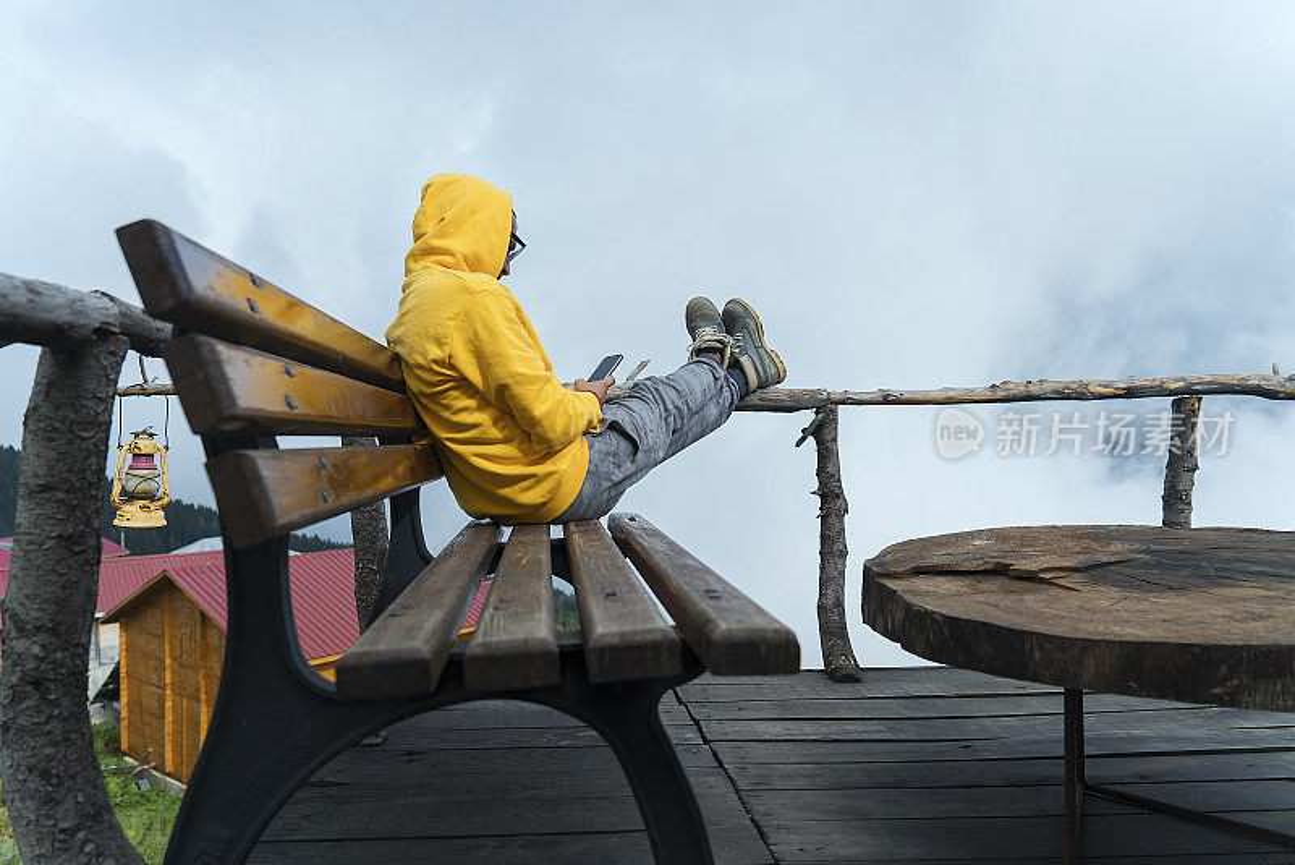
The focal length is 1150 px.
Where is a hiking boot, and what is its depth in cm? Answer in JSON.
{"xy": [751, 347], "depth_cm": 311.6}
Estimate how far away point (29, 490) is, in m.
1.880
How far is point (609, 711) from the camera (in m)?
1.569
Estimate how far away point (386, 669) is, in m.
1.434
